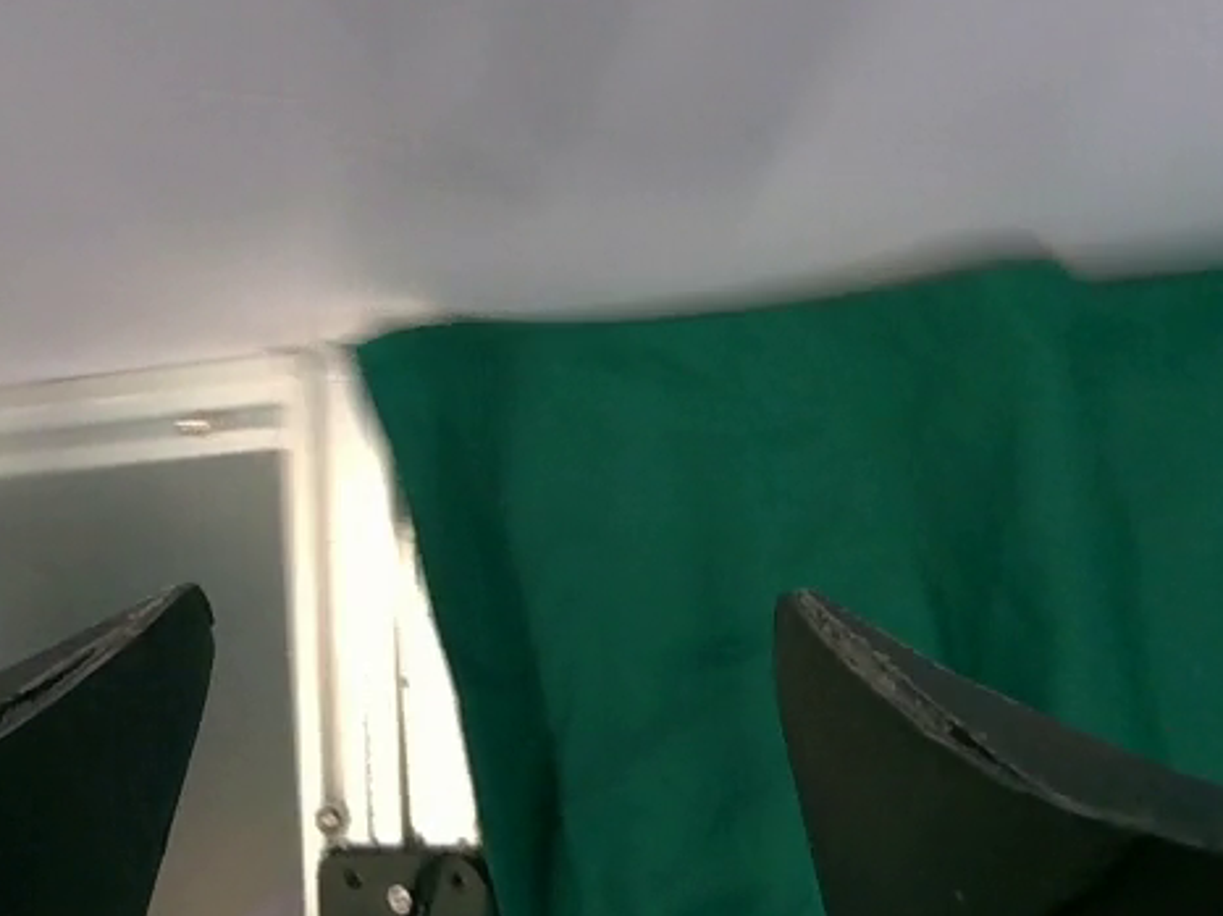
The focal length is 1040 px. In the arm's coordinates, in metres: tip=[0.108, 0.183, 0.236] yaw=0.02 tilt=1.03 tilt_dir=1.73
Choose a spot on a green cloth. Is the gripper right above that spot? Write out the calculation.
Green cloth: at (1093, 492)
Spot straight below the gripper: (664, 619)
Error right in the picture ~ 0.141 m
Error up in the picture ~ 0.042 m
Picture right, in the arm's axes = (cos(yaw), sin(yaw)) = (cos(0.02), sin(0.02)) = (1.000, 0.020)
Picture up, in the arm's axes = (-sin(yaw), cos(yaw)) = (-0.020, 1.000)
Move = error right * picture right + error up * picture up = 0.141 * (1.000, 0.020) + 0.042 * (-0.020, 1.000) = (0.140, 0.045) m
New position = tip + move = (0.108, 0.183) + (0.140, 0.045) = (0.248, 0.228) m
Distance to move = sqrt(0.140**2 + 0.045**2) = 0.147 m
Lined up (within 0.02 m)? 0.147 >= 0.02, so no
